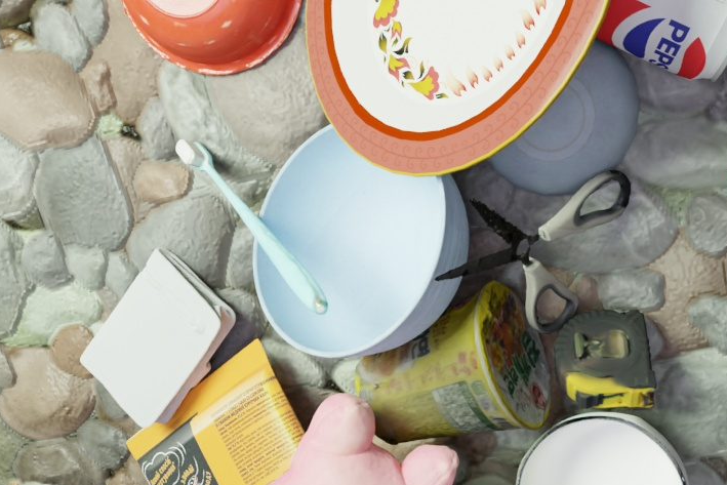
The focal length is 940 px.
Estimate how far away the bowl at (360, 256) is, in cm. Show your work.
Edge pixels: (329, 125), (329, 359)
True size ≈ 14.9 cm
Size in the image = 359 - 125 = 234 px
Distance from the camera = focal length · true size / size in the image = 940 · 14.9 / 234 = 59.9 cm
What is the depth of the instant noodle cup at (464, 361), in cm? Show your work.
Edge pixels: (354, 371), (550, 371)
True size ≈ 13.1 cm
Size in the image = 550 - 354 = 196 px
Distance from the camera = focal length · true size / size in the image = 940 · 13.1 / 196 = 62.8 cm
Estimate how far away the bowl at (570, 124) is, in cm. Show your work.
Edge pixels: (623, 58), (511, 183)
True size ≈ 10.4 cm
Size in the image = √((623 - 511)² + (183 - 58)²) = 168 px
Distance from the camera = focal length · true size / size in the image = 940 · 10.4 / 168 = 58.2 cm
